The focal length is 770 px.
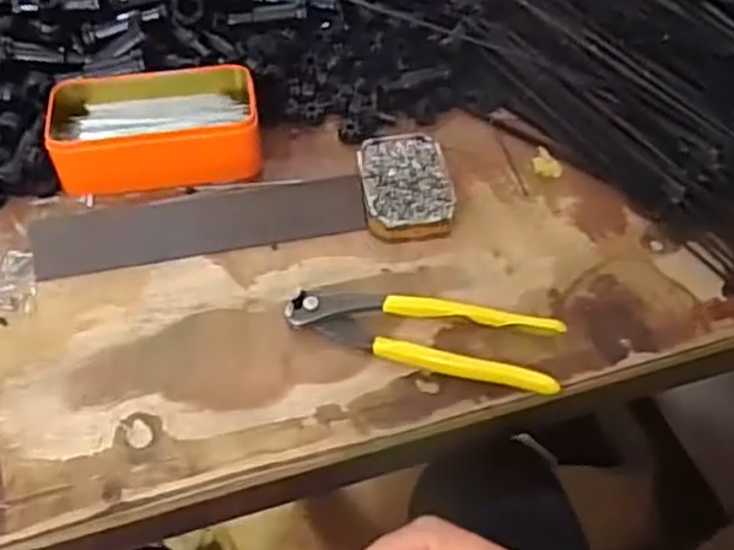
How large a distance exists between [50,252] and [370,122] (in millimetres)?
245

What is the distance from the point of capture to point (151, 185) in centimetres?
55.4

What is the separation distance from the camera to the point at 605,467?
1.058 metres

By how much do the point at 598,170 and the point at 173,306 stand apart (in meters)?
0.312

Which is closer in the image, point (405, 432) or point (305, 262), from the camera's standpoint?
point (405, 432)

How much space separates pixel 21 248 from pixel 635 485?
83.9 cm

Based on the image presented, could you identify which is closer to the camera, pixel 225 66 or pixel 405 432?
pixel 405 432

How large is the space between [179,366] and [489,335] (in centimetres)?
18.7

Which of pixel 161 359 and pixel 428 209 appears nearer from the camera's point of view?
pixel 161 359

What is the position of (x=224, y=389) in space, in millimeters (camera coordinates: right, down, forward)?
(-83, 67, 448)

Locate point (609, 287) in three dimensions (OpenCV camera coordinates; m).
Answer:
(0.154, 0.008, 0.490)

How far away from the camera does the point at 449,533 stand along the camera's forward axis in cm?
27.7

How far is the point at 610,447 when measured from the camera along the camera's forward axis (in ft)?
3.454

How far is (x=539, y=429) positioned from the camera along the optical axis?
1.117 m

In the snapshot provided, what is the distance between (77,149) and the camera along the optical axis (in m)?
0.527

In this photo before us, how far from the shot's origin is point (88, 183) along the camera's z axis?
21.26 inches

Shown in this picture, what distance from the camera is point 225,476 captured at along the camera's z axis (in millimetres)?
416

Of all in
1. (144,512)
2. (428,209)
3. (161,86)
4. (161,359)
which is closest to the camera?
(144,512)

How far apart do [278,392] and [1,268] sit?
20.7cm

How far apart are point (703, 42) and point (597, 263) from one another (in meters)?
0.202

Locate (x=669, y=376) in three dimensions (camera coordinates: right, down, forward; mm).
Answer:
(189, 63, 479)

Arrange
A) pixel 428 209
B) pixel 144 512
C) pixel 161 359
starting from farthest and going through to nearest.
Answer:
pixel 428 209
pixel 161 359
pixel 144 512

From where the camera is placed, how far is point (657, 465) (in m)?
1.010
